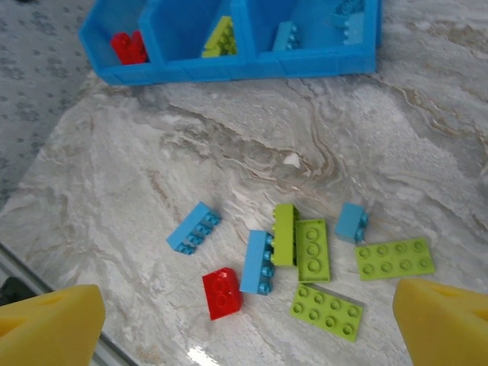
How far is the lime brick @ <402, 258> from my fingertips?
23.2 cm
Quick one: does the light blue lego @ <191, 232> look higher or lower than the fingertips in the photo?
Higher
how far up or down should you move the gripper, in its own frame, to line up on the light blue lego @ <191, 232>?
Down 13.0 cm
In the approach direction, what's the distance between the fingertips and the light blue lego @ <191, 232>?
22.3 cm
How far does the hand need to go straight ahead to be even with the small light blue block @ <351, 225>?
16.7 cm
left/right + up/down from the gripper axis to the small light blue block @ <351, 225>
Right 10.0 cm and down 8.4 cm
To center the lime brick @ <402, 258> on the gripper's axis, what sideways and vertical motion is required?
Right 14.4 cm and down 10.7 cm
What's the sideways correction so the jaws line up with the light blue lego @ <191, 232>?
Left 6.4 cm
